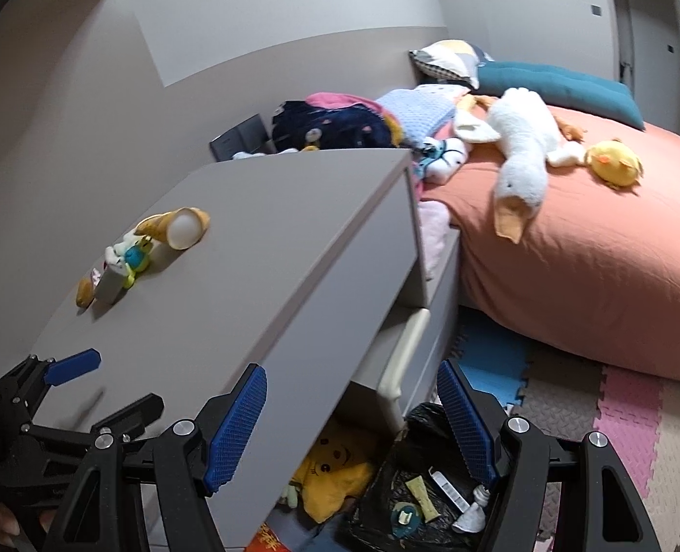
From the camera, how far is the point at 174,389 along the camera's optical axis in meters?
0.186

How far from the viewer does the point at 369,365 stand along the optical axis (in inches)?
20.20

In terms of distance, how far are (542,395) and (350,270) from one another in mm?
819

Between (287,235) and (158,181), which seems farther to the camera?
(158,181)

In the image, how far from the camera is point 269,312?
0.707 ft

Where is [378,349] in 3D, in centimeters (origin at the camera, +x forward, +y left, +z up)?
(52.9, -7.0, -13.4)

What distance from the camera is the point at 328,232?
266 mm

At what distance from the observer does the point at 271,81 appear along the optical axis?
70.0cm

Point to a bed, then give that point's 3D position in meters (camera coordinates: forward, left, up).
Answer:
(595,280), at (0.537, -0.629, -0.001)

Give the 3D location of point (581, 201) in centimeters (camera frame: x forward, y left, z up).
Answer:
(59.5, -64.7, 21.3)

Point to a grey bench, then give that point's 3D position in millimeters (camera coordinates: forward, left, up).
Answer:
(255, 265), at (262, 76, 10)

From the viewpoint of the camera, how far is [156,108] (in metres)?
0.471

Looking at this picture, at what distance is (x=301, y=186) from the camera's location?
1.153ft

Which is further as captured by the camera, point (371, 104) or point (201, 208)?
point (371, 104)

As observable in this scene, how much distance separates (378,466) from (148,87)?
1.060m

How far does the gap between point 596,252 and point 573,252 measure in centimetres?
6.8

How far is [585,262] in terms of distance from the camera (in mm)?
537

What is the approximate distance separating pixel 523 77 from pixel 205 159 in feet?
5.575

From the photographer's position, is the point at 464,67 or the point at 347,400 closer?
the point at 347,400
